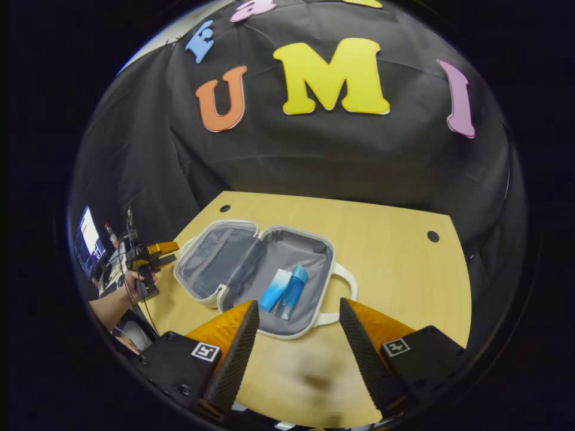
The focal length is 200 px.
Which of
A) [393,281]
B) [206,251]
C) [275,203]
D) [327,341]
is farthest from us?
[275,203]

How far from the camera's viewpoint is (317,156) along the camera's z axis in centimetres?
68.9

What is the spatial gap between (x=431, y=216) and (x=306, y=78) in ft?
2.57

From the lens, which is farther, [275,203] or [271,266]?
[275,203]

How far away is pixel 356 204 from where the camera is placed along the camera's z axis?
0.74 metres

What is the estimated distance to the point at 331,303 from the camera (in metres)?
0.41

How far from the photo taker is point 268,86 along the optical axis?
56.5 centimetres

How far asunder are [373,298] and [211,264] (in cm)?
45.7

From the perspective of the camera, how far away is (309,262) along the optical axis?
0.51m

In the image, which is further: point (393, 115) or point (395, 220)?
point (395, 220)

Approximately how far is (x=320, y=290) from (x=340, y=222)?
1.141 ft

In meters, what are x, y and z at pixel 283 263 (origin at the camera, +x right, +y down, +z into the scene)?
(-0.012, 0.159, 0.530)

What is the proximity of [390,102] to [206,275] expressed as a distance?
828 millimetres

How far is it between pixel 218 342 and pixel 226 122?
91.4 centimetres

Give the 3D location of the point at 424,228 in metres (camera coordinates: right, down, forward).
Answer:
(0.516, 0.053, 0.564)

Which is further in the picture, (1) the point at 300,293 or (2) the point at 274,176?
(2) the point at 274,176

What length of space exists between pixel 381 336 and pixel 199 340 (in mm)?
115

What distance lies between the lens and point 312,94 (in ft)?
1.72

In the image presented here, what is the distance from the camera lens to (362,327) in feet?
0.32

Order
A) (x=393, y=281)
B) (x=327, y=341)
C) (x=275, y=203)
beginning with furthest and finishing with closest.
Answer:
(x=275, y=203), (x=393, y=281), (x=327, y=341)

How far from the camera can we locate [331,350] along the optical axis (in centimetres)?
30.4

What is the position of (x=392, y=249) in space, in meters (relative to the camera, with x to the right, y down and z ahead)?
(0.335, 0.122, 0.522)

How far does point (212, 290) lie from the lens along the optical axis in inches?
16.62
